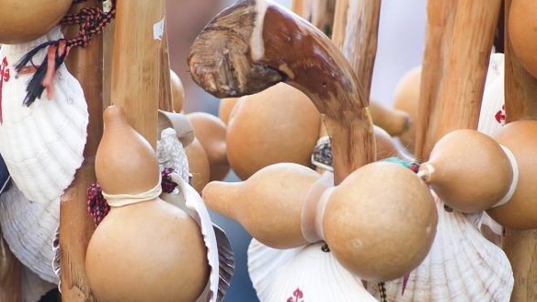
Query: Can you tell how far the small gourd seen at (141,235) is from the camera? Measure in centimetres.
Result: 70
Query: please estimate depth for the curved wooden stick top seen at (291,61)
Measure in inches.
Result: 29
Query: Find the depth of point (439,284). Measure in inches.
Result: 29
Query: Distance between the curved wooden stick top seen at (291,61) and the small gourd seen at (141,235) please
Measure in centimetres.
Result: 13
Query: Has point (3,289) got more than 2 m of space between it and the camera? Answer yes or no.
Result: no
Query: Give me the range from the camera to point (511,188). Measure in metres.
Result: 0.73
